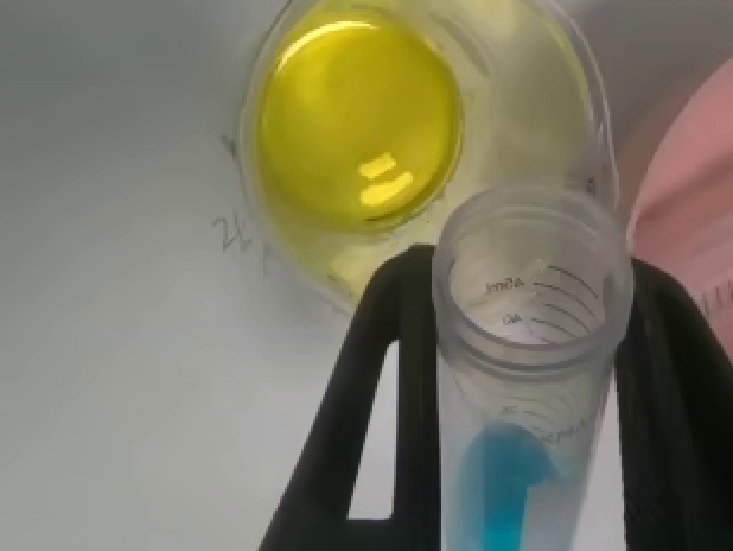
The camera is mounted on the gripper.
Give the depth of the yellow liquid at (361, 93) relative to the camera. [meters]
about 0.250 m
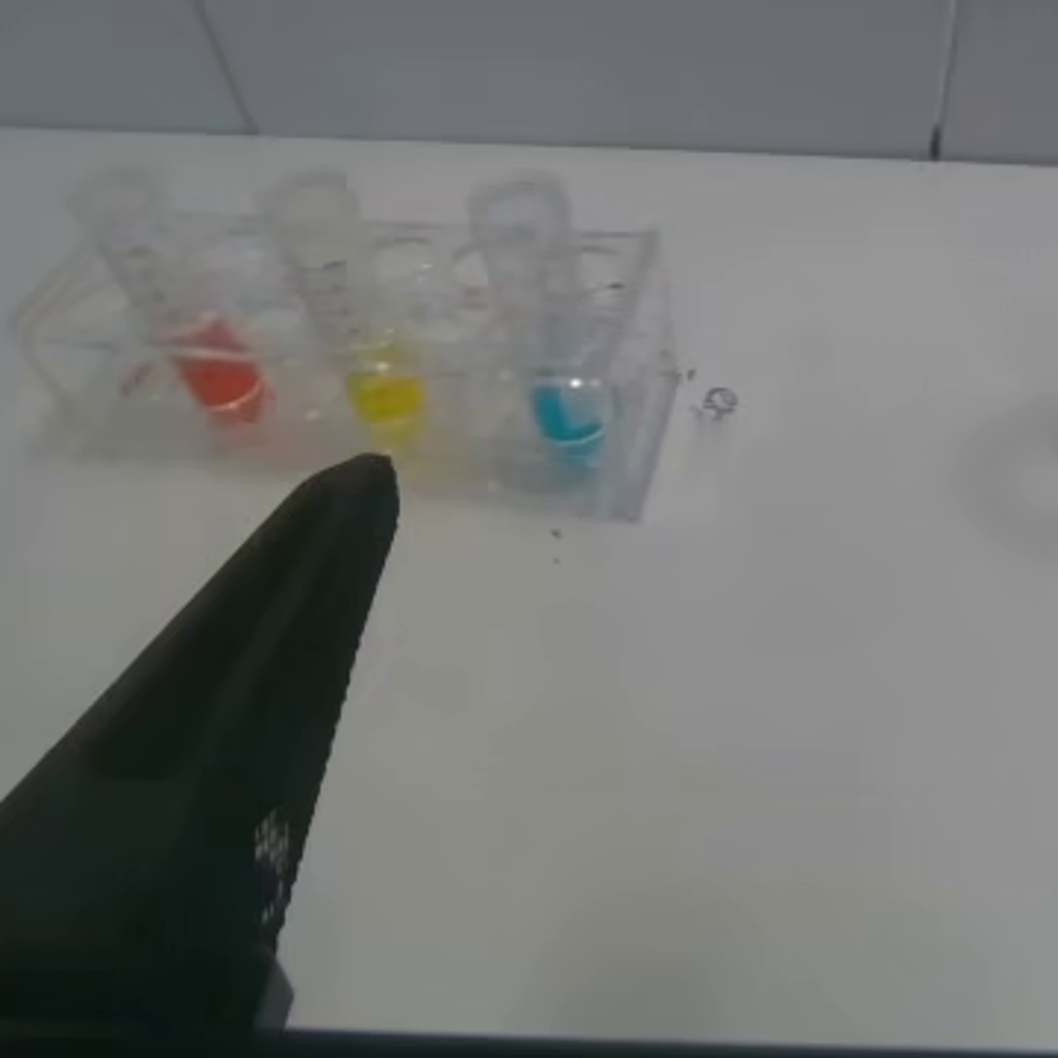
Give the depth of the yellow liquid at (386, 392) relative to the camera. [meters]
about 0.353 m
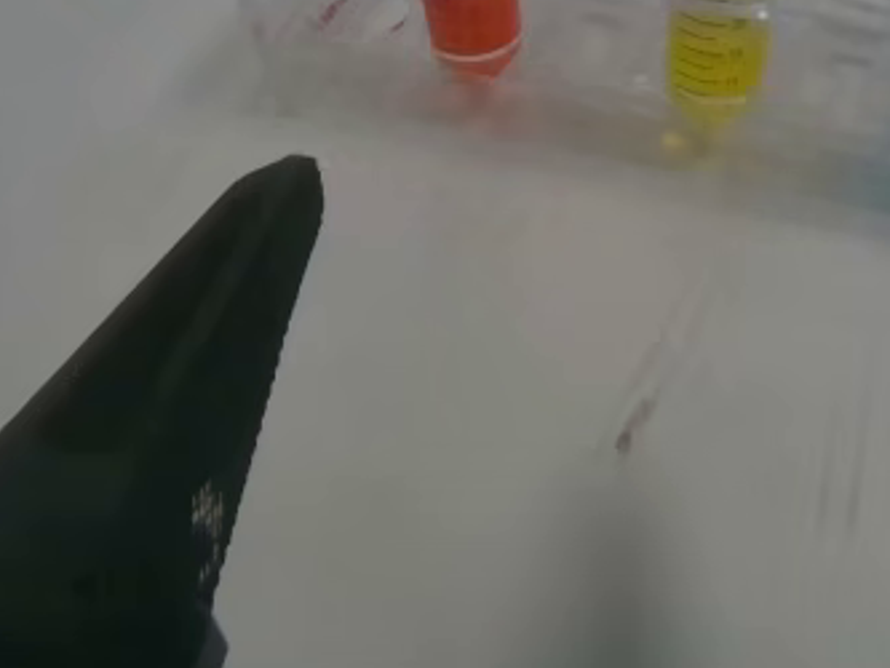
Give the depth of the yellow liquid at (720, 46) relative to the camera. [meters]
about 0.226 m
